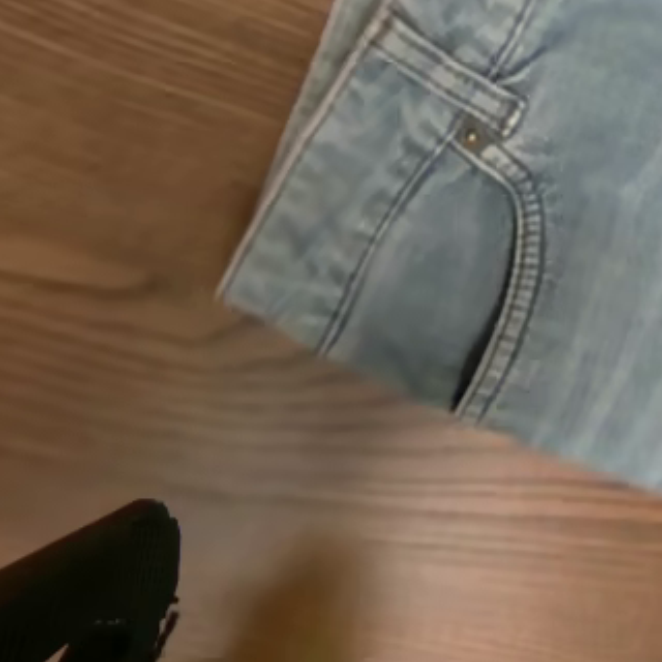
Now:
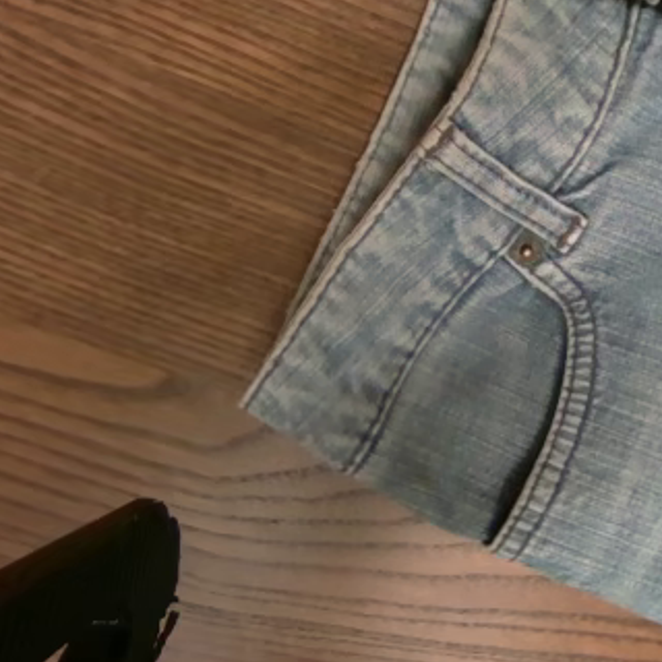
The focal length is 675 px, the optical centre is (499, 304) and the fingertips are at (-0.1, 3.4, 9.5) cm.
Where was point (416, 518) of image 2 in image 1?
[392, 398]
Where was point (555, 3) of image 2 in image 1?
out of view
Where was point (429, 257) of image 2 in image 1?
[381, 145]
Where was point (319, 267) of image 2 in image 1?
[281, 160]
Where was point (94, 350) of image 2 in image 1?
[79, 255]
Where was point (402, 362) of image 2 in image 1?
[365, 246]
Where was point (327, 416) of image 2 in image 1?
[298, 298]
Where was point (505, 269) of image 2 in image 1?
[454, 155]
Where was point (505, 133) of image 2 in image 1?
[442, 21]
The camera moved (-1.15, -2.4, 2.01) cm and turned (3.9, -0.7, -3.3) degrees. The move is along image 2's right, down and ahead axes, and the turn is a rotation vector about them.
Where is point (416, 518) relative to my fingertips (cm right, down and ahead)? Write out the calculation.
In image 1: (392, 398)
Lens distortion: small
Corrected for the turn = (392, 398) rotated by (-3.9, 0.7, 3.3) degrees = (393, 439)
Parallax in y = 439 - 518 = -79 px
Pixels from centre = 439 - 304 = 135 px
Depth = (focal length * move down - pixels from centre * move ahead) / parallax = (675 * (-2.4) - 135 * 2.01) / (-79) = (-1620 - 271.35) / (-79) = -1891.35 / (-79) = 23.9 cm
Right of the camera = (x - centre x) * depth / focal length = (416 - 499) * 23.9 / 675 = -2.9 cm
Down from the camera = (y - centre y) * depth / focal length = (518 - 304) * 23.9 / 675 = 7.6 cm
From the fingertips = (right, down, depth) - fingertips = (-2.9, 7.6, 23.9) - (-0.1, 3.4, 9.5) = (-2.8, 4.2, 14.4) cm
Between the fingers? no
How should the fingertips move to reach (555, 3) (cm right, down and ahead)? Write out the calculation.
In image 1: out of view, so can't triangulate
Estimated depth ≈ 19.6 cm
Right of the camera = (x - centre x) * depth / focal length = (555 - 499) * 19.6 / 675 = 1.6 cm
Down from the camera = (y - centre y) * depth / focal length = (3 - 304) * 19.6 / 675 = -8.7 cm
From the fingertips = (right, down, depth) - fingertips = (1.6, -8.7, 19.6) - (-0.1, 3.4, 9.5) = (1.7, -12.1, 10.1) cm
Between the fingers? no
